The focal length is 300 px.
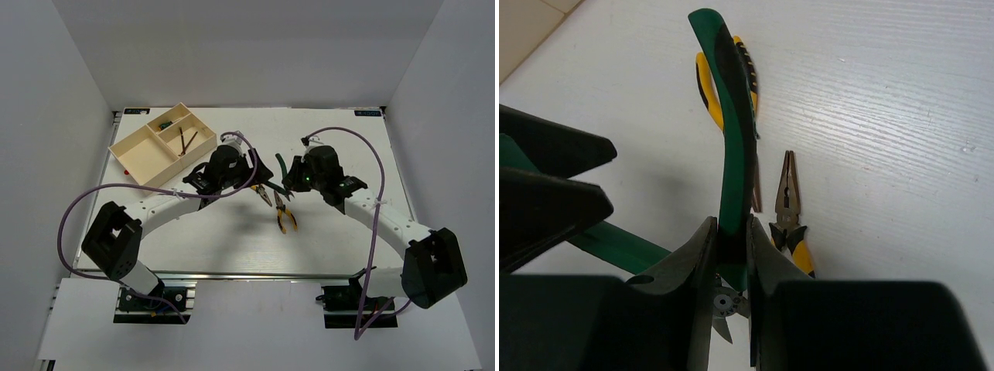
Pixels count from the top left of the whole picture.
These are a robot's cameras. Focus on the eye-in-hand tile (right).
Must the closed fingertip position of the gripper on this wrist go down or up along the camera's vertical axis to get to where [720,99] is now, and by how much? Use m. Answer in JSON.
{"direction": "up", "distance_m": 0.053}

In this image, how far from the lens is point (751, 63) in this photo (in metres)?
0.28

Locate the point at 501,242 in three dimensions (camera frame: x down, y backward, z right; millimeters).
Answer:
(20, -114, -93)

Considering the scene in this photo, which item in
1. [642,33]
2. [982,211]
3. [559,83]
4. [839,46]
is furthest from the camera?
[559,83]

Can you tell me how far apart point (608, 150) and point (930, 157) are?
0.23 m

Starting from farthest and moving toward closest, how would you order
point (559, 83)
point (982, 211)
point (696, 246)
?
point (559, 83) → point (982, 211) → point (696, 246)

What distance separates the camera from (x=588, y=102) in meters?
0.37

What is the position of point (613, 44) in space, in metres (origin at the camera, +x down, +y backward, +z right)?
(-0.173, -0.357, -0.159)

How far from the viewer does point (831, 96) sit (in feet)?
0.85

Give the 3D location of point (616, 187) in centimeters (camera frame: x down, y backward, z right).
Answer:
(-0.3, -35.6, -15.4)

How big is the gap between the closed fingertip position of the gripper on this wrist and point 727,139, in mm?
45

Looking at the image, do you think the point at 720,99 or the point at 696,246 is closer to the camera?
the point at 696,246

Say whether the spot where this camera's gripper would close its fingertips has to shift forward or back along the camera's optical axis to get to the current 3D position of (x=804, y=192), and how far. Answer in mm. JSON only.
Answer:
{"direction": "forward", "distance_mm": 120}

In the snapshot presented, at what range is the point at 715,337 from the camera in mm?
305

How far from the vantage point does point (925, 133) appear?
0.23 meters

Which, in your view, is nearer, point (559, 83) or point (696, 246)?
point (696, 246)

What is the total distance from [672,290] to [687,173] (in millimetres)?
264

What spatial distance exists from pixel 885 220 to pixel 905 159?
0.168 feet

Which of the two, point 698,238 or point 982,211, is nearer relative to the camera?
point 698,238

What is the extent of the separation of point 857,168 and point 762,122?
9.5cm

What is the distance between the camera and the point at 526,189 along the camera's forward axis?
0.363 ft

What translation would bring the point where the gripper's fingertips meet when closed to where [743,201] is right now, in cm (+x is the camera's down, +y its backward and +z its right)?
(-1.2, 1.9, 0.5)

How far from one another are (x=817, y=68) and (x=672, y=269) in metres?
0.24

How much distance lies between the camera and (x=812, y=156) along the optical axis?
10.51 inches

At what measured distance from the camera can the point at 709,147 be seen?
1.007 ft

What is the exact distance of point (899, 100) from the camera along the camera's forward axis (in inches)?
9.44

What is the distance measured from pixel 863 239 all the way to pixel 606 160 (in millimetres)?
203
